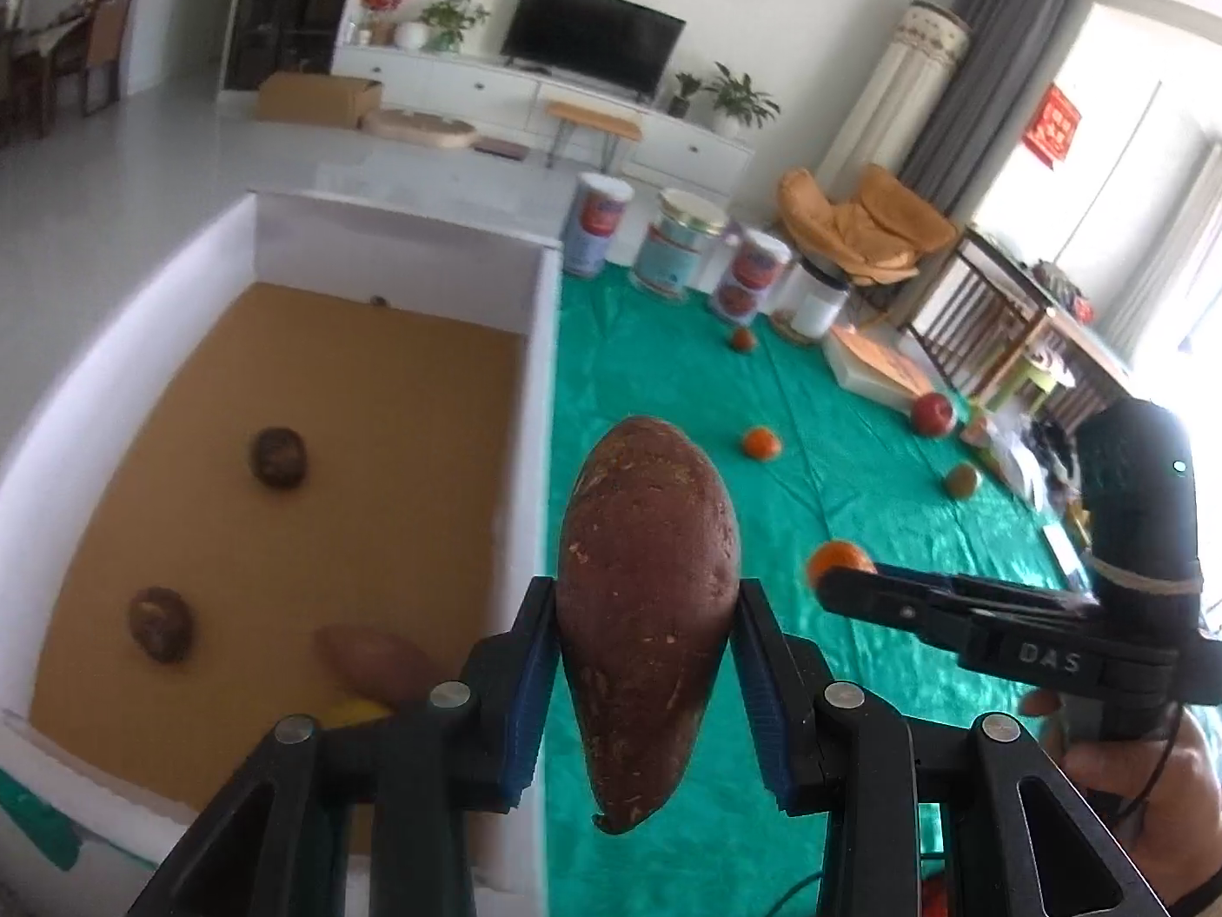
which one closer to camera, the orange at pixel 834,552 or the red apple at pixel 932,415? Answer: It looks like the orange is nearer.
